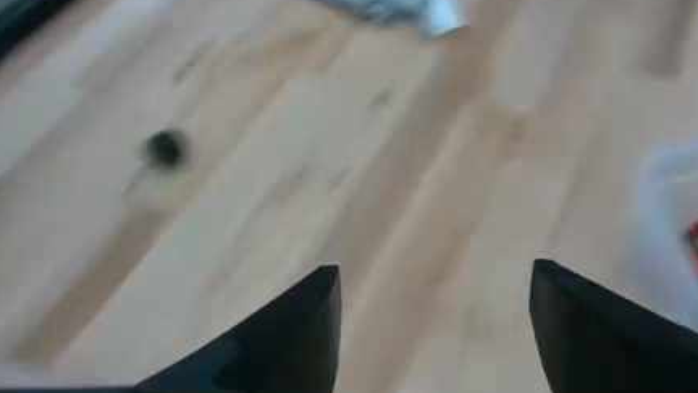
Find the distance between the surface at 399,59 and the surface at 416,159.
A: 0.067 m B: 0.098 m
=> B: 0.098 m
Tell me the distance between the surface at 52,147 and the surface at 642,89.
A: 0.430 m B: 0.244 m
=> A: 0.430 m
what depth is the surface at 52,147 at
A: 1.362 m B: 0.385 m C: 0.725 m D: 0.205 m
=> B: 0.385 m
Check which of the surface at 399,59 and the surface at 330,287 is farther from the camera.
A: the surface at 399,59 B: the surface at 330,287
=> A: the surface at 399,59
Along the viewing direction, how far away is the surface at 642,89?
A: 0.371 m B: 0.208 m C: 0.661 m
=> A: 0.371 m
